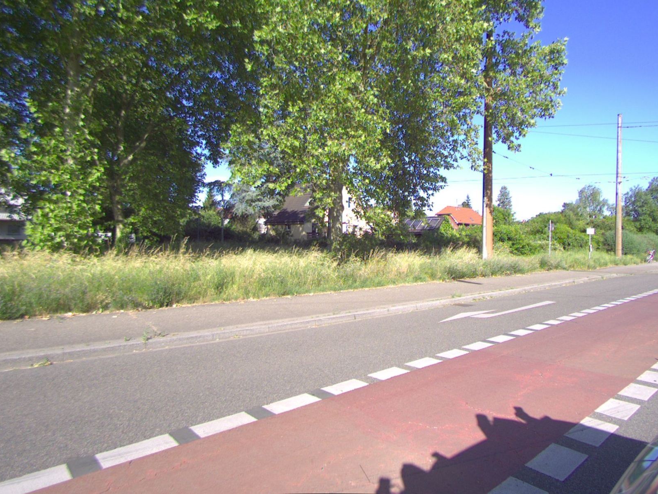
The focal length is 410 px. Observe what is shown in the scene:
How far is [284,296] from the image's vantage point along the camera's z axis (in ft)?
32.2

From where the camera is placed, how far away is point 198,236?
46436 mm

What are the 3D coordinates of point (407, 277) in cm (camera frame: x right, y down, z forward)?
(260, 97, 1341)

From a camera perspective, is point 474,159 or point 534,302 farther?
point 474,159

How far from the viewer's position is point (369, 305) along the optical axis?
911cm

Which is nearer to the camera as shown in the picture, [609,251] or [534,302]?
[534,302]

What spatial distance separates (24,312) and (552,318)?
979 cm

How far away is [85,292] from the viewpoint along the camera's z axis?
8.00m

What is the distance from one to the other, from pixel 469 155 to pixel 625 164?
20298mm

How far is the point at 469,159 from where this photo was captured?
16357 millimetres

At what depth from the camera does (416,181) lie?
1760 cm

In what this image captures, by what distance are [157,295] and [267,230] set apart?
39.2m

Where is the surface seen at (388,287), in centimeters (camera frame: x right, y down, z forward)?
(173, 114, 1179)

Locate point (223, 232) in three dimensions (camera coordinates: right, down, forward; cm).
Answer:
(-1244, -161, 4821)

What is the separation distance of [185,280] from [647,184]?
6604 centimetres

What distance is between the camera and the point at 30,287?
275 inches

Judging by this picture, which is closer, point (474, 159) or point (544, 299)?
point (544, 299)

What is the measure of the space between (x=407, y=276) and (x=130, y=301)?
8531 millimetres

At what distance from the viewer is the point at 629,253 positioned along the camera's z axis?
3017 centimetres

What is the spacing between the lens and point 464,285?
12887mm

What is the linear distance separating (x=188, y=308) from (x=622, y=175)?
3233 cm

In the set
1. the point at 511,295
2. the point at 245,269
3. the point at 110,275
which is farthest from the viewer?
the point at 511,295

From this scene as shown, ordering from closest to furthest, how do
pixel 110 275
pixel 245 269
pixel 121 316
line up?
1. pixel 121 316
2. pixel 110 275
3. pixel 245 269
